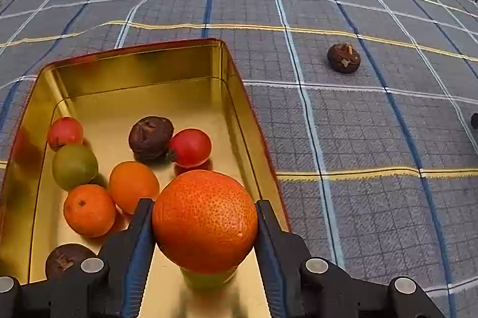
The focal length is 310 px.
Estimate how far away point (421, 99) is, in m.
0.28
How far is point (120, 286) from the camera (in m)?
0.07
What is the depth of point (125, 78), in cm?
28.4
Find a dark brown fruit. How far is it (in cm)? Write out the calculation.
Position in the image: (150, 135)
Edge pixels: (150, 116), (150, 160)
Apparent span = 160 - 116 = 44 px
True span ~ 3.4 cm
Distance from the camera = focal length * true span / apparent span = 310 * 3.4 / 44 = 24.0 cm
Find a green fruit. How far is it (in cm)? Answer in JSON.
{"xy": [76, 167], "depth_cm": 20.2}
